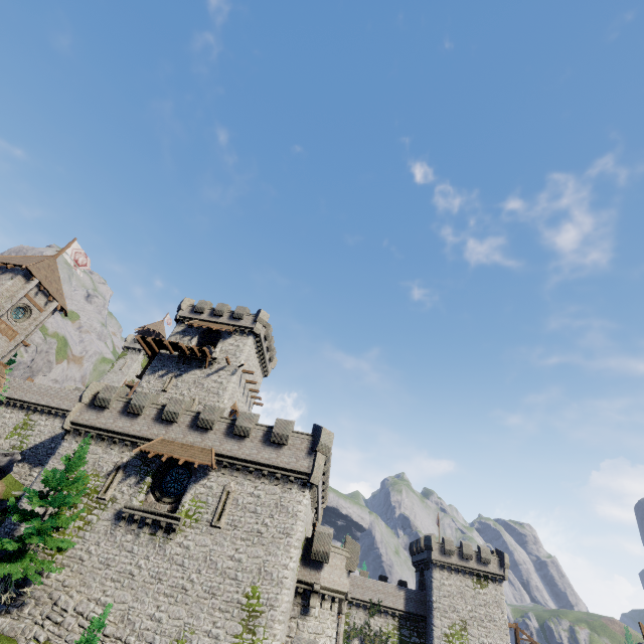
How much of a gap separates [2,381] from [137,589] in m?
26.1

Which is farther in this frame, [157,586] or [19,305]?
[19,305]

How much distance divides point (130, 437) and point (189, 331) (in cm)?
1603

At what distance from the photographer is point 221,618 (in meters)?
18.6

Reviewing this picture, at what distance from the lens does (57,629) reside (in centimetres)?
1778

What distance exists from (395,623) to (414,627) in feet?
8.05

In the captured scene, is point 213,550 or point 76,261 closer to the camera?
point 213,550

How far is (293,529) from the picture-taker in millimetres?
21391

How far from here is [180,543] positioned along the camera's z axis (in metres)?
20.9

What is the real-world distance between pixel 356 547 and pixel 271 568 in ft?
28.4

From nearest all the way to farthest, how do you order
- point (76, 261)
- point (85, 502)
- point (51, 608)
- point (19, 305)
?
point (51, 608)
point (85, 502)
point (19, 305)
point (76, 261)

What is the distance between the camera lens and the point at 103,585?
19516 millimetres

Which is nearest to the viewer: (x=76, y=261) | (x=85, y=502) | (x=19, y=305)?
(x=85, y=502)

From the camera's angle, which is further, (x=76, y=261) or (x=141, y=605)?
(x=76, y=261)

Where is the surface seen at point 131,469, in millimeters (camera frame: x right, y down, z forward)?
(-14064, 10873, 23750)

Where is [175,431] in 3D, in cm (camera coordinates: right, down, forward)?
(-1146, 855, 2520)

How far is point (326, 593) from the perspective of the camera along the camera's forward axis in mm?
23188

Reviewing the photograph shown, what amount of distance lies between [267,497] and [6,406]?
4066 cm

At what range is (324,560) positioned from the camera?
76.8 ft

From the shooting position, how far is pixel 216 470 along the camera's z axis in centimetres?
2375

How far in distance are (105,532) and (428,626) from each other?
45.0 meters

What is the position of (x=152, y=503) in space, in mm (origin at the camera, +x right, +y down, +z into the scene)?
(-11905, 12753, 22609)

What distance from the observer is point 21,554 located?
56.9 ft
